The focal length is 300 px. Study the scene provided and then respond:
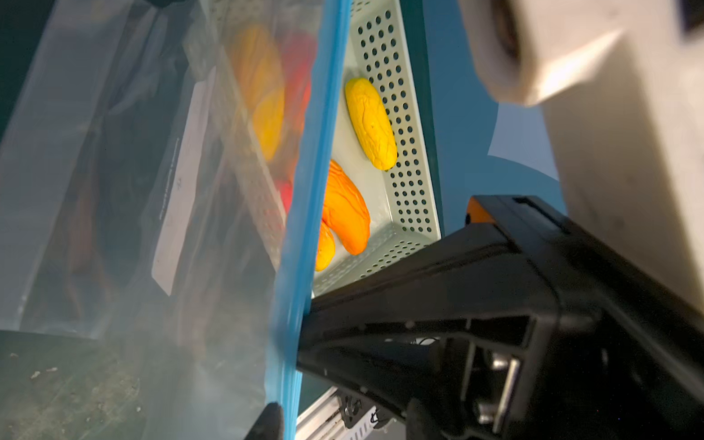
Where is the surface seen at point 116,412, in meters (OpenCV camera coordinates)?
(-0.212, 0.162, 0.257)

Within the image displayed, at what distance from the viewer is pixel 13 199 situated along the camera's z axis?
0.210 metres

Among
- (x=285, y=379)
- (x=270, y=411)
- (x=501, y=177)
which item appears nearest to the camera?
(x=270, y=411)

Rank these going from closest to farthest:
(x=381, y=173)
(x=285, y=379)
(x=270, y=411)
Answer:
(x=270, y=411), (x=285, y=379), (x=381, y=173)

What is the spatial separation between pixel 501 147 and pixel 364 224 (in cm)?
32.8

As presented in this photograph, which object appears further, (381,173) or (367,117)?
(381,173)

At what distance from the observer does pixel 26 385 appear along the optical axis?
0.712 ft

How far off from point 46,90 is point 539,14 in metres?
0.310

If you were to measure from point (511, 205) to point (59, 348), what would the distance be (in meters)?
0.331

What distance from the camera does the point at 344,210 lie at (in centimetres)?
35.6

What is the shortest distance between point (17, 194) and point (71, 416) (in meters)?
0.172

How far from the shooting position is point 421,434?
0.245 ft

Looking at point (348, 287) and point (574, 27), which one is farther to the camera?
point (348, 287)

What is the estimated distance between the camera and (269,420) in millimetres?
76

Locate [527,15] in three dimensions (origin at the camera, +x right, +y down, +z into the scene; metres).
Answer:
(0.030, -0.033, 0.055)

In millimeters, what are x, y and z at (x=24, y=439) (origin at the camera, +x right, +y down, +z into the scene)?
(-253, 157, 217)

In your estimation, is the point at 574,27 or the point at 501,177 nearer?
the point at 574,27

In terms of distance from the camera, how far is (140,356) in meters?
0.268

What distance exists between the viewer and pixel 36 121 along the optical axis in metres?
0.217

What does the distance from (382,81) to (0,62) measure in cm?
34.9

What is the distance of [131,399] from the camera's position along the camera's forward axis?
0.265 meters

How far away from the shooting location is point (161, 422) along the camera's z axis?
28.3 cm

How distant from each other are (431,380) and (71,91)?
308 millimetres
